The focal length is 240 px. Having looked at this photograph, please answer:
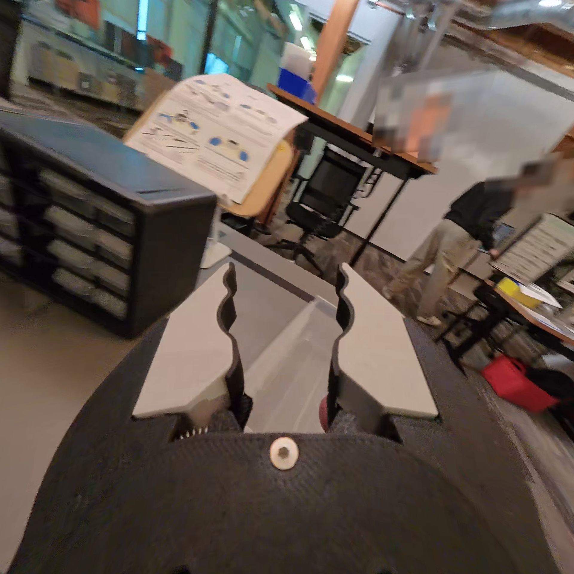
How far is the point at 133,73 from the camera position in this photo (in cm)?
452.2

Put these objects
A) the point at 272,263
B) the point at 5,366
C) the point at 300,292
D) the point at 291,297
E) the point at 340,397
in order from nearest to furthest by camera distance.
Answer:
the point at 340,397 → the point at 5,366 → the point at 291,297 → the point at 300,292 → the point at 272,263

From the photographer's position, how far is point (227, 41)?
4194 millimetres

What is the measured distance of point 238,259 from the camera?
2.275 feet

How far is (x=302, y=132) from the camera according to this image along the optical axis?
7.889ft

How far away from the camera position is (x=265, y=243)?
2.640m

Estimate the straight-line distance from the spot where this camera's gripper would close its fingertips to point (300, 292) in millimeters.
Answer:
539

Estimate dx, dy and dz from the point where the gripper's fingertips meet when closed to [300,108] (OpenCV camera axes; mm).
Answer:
(89, -1158, 1432)

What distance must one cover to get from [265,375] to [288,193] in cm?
501.4

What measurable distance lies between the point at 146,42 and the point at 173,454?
267.48 inches

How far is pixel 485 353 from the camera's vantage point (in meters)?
2.696

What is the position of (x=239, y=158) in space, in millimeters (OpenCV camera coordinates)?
(-111, -301, 563)

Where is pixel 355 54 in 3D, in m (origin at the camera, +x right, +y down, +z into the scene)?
(0.962, -3.289, 3.408)

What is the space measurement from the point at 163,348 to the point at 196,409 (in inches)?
0.98

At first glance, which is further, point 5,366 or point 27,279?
point 27,279

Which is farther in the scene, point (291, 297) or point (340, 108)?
point (340, 108)

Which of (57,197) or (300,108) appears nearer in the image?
(57,197)

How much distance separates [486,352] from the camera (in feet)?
9.037

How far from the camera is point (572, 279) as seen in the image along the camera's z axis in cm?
252.3

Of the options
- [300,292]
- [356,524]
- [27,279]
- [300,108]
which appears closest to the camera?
[356,524]

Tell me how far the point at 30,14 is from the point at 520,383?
7.112m

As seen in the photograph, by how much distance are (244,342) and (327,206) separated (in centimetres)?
214.6

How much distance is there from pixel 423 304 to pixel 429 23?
2.935 m

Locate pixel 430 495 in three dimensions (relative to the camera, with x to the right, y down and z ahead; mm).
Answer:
(26, 38, 44)

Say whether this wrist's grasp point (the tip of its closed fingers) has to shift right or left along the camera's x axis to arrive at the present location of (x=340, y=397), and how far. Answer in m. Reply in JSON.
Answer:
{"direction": "right", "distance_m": 0.017}

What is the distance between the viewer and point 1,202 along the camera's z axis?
0.307 meters

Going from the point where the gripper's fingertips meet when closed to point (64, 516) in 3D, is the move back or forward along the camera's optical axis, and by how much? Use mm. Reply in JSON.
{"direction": "back", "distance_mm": 109}
